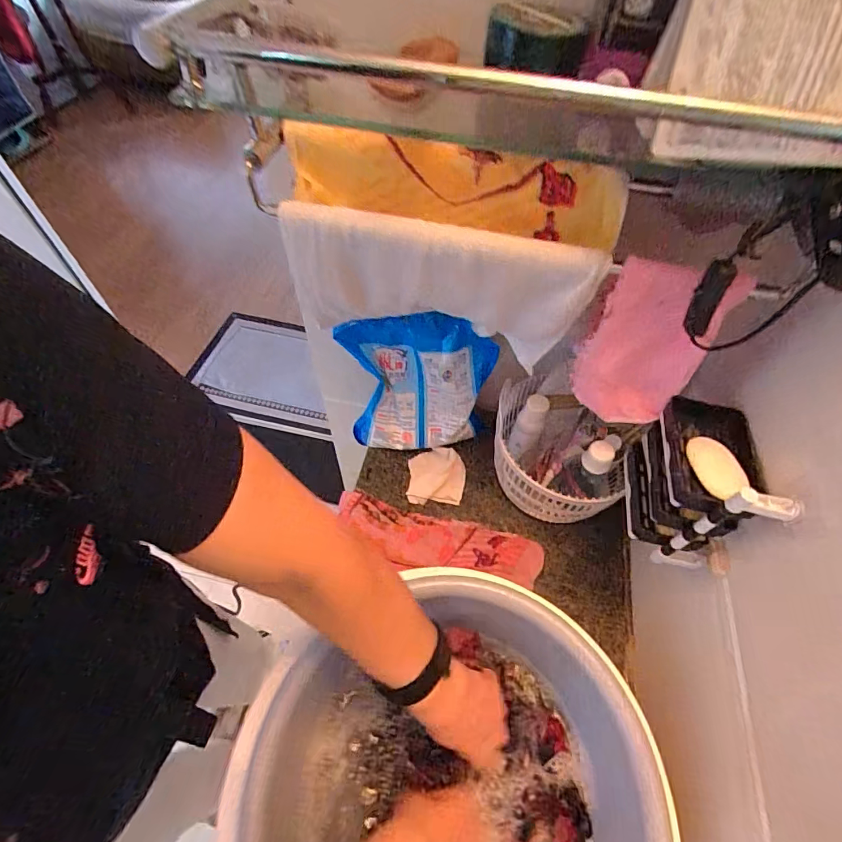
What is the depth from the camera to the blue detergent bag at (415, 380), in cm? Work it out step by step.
Edge pixels: (336, 342), (497, 343)
Real span parallel to the image plane ≈ 24.8 cm
Span in the image = √((497 − 336)² + (343 − 342)²) = 161 px
Focal length ≈ 440 px
Distance from the camera = focal length × real span / span in the image = 440 × 24.8 / 161 = 67.8 cm
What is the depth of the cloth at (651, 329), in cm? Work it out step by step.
Edge pixels: (696, 269), (594, 414)
Real span parallel to the image plane ≈ 18.3 cm
Span in the image = √((696 − 594)² + (414 − 269)²) = 177 px
Distance from the camera = focal length × real span / span in the image = 440 × 18.3 / 177 = 45.5 cm
